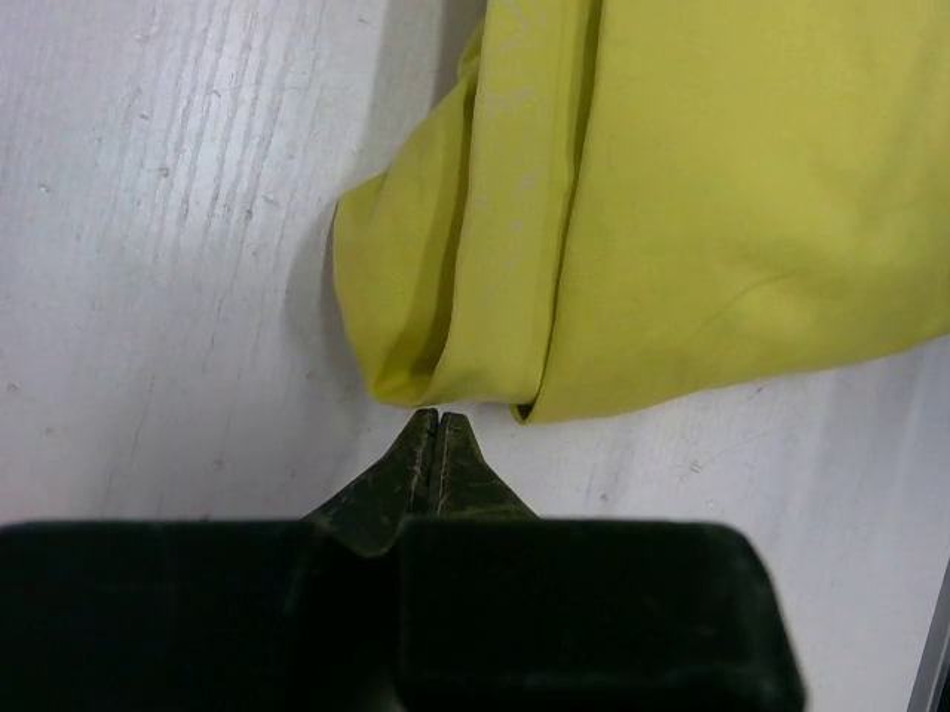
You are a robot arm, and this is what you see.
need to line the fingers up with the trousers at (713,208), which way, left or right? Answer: Right
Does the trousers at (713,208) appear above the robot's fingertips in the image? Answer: Yes
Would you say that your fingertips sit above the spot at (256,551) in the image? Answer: Yes
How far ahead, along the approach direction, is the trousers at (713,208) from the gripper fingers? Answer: 64 millimeters
